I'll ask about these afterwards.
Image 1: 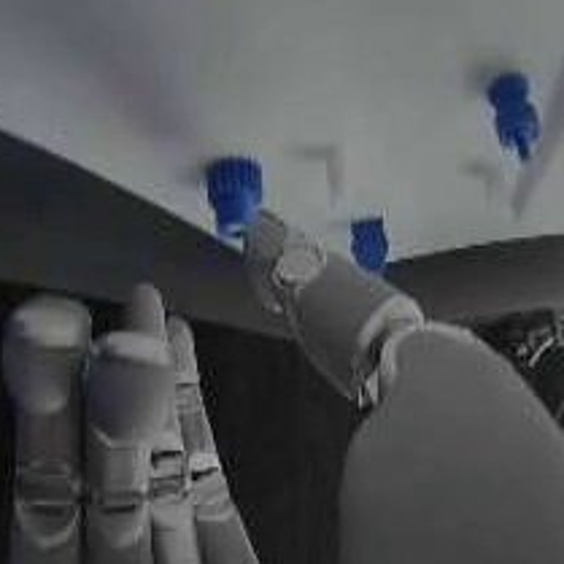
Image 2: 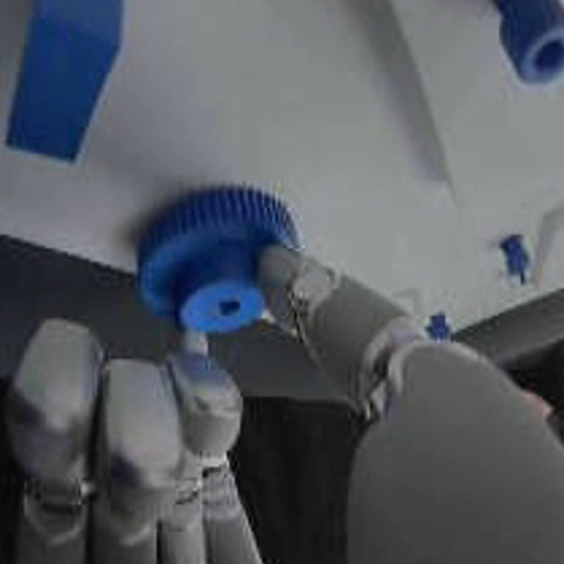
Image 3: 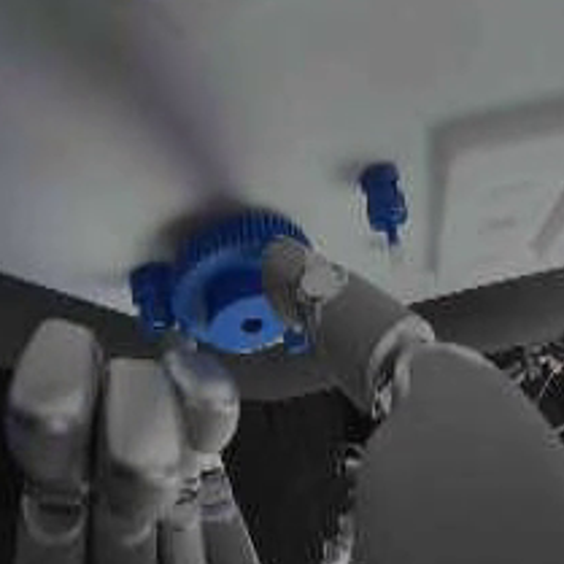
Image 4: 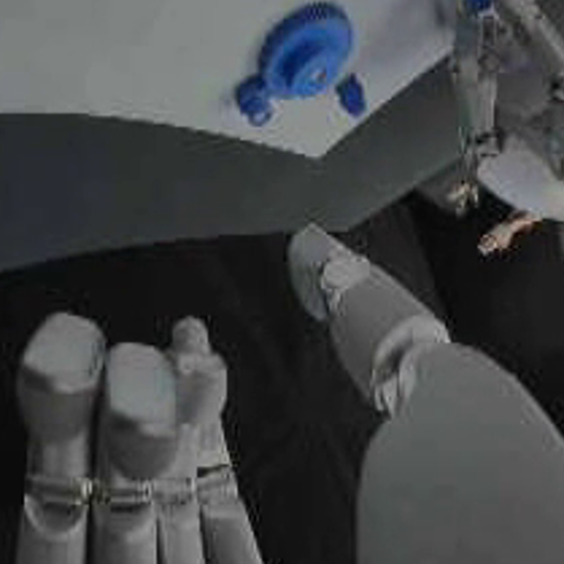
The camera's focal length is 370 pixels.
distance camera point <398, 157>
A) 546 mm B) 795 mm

A)

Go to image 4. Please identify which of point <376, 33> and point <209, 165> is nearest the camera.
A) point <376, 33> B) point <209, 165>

A)

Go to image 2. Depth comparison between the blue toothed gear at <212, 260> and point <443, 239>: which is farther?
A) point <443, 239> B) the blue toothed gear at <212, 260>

A)

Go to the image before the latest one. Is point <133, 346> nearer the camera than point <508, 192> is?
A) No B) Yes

A)

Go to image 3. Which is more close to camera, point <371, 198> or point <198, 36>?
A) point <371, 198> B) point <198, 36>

B)

